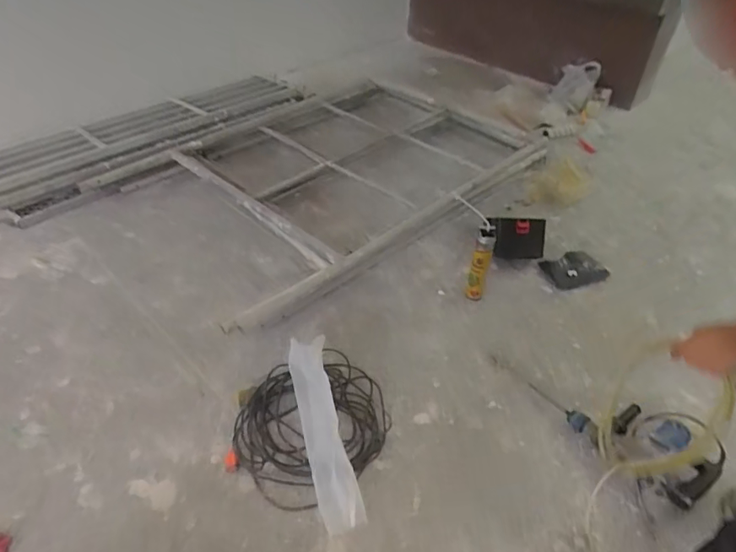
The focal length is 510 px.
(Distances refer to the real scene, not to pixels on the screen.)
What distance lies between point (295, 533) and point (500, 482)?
0.566 meters

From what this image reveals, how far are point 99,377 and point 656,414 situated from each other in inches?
69.18

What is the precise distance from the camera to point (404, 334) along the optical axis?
1751 mm

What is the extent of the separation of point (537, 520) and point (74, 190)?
7.301 feet

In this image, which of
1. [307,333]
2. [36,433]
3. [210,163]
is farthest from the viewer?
[210,163]

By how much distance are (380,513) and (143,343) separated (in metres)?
0.991

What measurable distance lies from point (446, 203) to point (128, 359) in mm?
1340

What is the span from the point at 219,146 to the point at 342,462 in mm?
1651

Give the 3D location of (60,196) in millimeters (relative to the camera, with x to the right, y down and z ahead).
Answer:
(-1352, -350, 2219)

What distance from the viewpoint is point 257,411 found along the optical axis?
152.5 centimetres

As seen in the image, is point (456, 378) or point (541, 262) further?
point (541, 262)

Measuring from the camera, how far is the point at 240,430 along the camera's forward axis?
1.466 metres

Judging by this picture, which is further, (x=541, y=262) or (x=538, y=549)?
(x=541, y=262)

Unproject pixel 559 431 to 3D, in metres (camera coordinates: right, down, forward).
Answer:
(0.569, 0.463, 1.502)

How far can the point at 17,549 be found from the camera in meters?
1.267

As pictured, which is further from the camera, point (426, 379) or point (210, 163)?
point (210, 163)

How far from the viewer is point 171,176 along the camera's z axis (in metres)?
2.354

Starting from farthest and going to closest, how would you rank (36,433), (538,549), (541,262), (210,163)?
(210,163)
(541,262)
(36,433)
(538,549)

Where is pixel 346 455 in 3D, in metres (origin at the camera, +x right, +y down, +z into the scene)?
(-0.061, 0.505, 1.421)

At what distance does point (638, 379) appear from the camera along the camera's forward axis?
1.534 meters

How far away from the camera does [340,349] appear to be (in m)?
1.752

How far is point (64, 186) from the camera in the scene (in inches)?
88.48

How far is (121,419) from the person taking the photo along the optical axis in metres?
1.543
